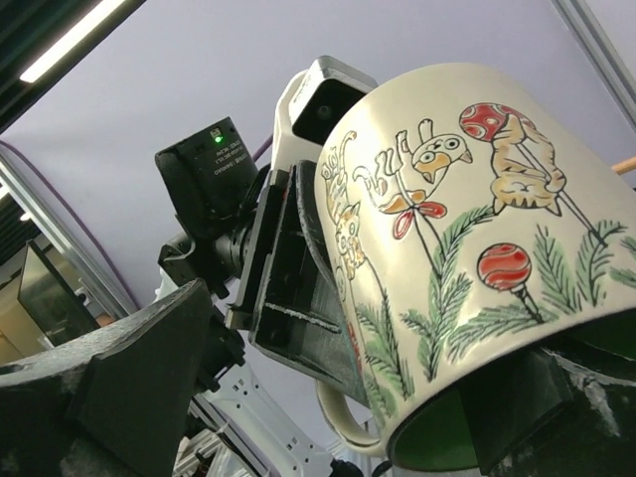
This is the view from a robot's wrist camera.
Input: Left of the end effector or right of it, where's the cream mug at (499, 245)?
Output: I'd say right.
